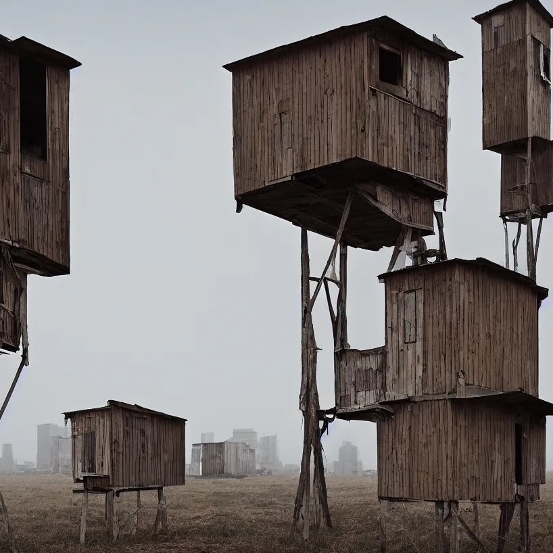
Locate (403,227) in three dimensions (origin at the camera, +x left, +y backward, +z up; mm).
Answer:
(-3640, -26551, 1406)

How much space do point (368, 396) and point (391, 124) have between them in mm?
7542

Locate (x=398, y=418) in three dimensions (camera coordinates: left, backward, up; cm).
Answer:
(-308, -2320, -357)

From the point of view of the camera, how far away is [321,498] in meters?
29.1

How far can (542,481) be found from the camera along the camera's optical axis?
25103 millimetres

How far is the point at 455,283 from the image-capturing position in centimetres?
2226

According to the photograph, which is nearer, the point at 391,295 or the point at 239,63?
the point at 391,295

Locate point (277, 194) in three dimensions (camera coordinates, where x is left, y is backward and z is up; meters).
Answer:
(-0.03, -27.43, 2.44)

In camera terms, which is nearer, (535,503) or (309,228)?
(309,228)

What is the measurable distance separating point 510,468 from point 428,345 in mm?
3796

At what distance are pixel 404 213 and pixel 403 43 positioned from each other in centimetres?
488

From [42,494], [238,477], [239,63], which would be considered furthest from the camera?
[238,477]

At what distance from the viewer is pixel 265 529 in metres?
30.7

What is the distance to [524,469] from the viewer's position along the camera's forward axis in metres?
23.6

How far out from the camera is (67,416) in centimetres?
2999

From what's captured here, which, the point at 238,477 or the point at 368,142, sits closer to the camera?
the point at 368,142

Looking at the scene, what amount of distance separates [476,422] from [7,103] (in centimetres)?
1468

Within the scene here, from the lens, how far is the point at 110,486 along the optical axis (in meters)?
28.2

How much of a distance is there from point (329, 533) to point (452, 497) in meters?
7.84

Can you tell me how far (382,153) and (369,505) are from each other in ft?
59.9

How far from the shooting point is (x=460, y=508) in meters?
37.0

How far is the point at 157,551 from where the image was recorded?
2603cm

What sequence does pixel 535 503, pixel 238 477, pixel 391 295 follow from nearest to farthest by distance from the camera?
pixel 391 295 → pixel 535 503 → pixel 238 477
